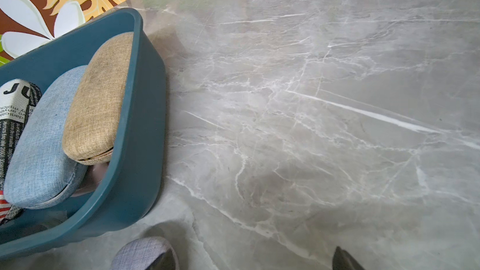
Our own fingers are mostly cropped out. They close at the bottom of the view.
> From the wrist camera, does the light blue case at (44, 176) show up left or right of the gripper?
left
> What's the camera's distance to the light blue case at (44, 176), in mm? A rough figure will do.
about 165 millimetres
